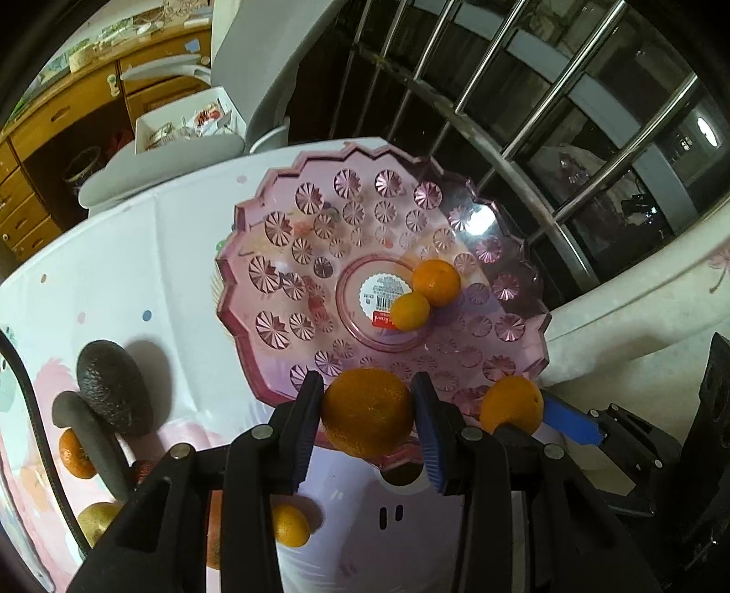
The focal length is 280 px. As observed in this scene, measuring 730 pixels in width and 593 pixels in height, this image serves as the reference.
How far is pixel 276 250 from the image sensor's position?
208mm

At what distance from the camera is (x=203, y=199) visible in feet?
0.83

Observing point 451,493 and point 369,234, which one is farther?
point 369,234

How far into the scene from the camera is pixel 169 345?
19.6cm

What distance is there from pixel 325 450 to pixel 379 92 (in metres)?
0.64

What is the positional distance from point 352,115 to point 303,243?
557 millimetres

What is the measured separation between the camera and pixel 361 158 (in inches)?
9.48

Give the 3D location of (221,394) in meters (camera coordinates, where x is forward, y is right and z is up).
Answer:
(0.196, -0.112, -0.067)

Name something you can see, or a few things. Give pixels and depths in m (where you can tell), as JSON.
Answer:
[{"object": "pink scalloped glass plate", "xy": [283, 228]}, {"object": "dark banana", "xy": [91, 438]}, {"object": "orange", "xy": [367, 411], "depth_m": 0.100}, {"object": "avocado", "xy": [114, 386]}, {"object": "grey chair", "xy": [256, 73]}]

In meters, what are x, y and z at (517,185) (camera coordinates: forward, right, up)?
(0.329, 0.220, 0.177)

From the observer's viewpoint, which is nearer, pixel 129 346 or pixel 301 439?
pixel 301 439

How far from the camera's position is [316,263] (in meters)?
0.24

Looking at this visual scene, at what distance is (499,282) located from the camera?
25.8 cm

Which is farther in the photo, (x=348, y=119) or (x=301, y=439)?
(x=348, y=119)

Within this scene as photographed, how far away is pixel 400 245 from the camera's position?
0.28 m

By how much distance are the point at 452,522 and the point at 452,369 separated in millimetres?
150

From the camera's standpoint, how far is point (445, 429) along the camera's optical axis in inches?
3.17

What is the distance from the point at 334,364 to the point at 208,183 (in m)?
0.25
